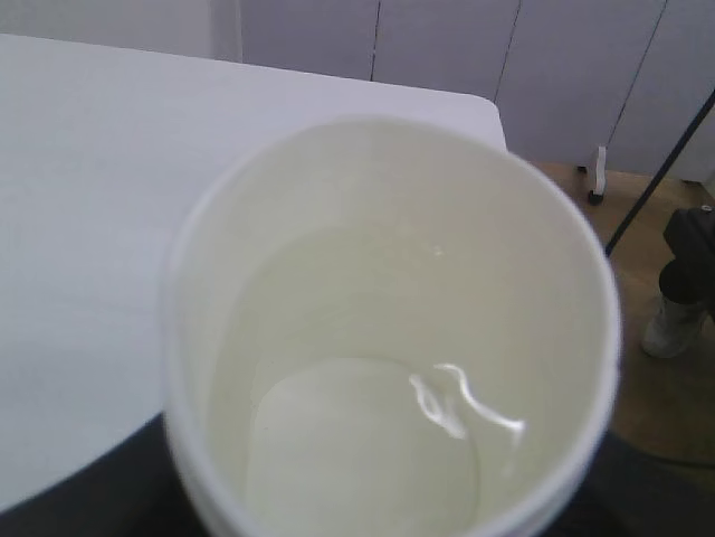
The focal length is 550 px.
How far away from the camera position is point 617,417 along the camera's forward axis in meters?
1.224

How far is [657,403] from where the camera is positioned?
1.265 metres

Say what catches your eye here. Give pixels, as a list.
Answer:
- black stand leg (668,166)

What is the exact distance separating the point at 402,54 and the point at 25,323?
1568 mm

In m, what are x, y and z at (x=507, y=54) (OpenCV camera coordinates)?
(0.463, -0.604, 1.705)

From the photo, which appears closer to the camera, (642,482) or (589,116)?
(642,482)

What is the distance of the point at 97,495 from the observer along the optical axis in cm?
7.0

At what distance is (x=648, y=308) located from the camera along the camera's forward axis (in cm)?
150.4

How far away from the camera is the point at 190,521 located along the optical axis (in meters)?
0.078

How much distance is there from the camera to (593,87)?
177.6 cm

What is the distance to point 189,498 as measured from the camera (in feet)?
0.254

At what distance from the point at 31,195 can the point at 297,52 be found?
140.7 cm

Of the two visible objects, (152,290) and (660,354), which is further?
(660,354)

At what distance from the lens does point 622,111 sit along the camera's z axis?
6.009ft

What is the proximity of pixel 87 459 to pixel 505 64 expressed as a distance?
1730mm

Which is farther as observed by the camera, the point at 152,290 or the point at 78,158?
the point at 78,158

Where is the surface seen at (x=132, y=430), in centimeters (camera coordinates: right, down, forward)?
(-10.2, 8.1, 25.1)

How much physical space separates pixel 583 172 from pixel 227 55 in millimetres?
1317
